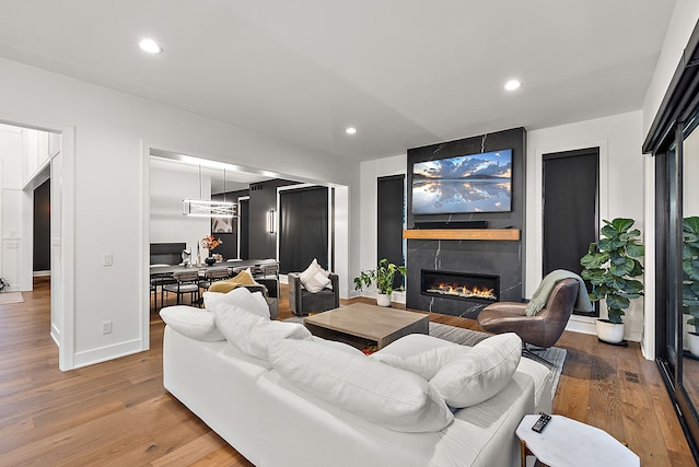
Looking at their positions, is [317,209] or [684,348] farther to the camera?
[317,209]

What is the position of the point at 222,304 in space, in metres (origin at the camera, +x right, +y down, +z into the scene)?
(-0.80, 0.45, 2.11)

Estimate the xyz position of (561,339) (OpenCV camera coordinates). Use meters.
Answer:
(2.54, 1.27, 4.00)

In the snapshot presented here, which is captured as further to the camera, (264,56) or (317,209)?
(317,209)

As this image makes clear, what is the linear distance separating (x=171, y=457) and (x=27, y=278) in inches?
306

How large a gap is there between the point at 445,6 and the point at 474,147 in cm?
309

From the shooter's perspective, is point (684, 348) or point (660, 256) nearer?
point (684, 348)

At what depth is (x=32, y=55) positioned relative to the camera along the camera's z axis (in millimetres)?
2692

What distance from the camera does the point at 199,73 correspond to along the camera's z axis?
2.99 m

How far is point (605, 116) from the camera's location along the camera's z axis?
4053 millimetres

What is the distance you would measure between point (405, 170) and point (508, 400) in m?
4.95

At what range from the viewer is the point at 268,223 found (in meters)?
8.63

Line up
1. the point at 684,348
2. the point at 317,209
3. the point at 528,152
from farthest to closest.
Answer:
the point at 317,209 → the point at 528,152 → the point at 684,348

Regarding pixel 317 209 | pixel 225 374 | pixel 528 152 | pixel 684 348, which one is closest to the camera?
pixel 225 374

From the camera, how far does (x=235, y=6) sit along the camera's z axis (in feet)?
6.87

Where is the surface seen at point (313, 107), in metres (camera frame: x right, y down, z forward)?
(-0.41, -1.43, 3.79)

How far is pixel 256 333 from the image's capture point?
178 cm

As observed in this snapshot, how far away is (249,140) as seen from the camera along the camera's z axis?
4.59 metres

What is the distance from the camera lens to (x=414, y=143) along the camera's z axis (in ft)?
17.4

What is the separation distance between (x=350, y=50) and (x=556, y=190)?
3.38 m

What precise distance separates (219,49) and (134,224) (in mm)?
2026

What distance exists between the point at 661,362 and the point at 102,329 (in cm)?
537

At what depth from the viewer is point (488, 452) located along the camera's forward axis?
44.0 inches
